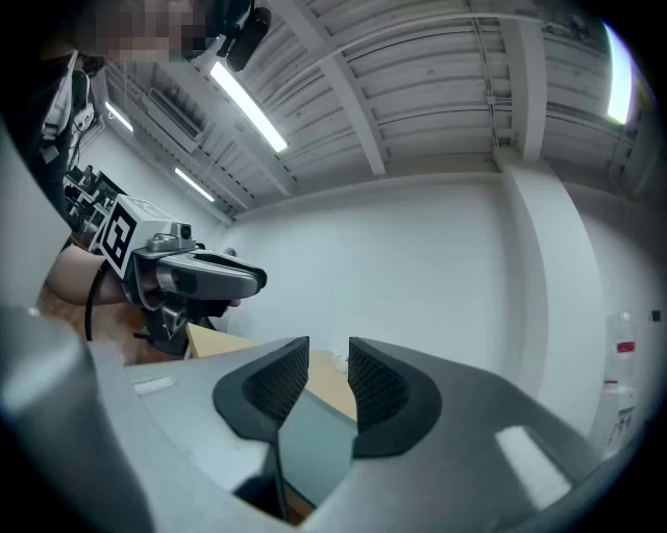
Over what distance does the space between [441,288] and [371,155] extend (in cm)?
153.1

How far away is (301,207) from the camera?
8.203 feet

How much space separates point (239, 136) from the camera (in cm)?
174.1

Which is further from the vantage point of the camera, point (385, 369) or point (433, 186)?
point (433, 186)

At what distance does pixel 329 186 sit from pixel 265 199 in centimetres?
199.9

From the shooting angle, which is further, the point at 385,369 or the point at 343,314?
the point at 343,314

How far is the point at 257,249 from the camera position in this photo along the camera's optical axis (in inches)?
102.87

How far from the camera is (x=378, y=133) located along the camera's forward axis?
4.801 feet

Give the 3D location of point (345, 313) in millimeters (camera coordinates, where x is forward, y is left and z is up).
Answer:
(1262, -121, -431)

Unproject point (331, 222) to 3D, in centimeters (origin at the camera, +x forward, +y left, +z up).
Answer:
(192.5, -1.3, 49.3)

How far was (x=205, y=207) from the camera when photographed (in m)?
3.662

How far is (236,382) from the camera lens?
0.159 feet

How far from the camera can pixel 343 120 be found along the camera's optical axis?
4.834 feet

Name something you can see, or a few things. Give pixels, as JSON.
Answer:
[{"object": "tray", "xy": [313, 448]}]

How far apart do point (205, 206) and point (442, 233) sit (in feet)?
17.364

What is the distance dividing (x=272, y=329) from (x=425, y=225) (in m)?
1.836

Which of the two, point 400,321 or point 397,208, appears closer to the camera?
point 400,321

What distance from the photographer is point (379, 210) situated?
5.260 ft
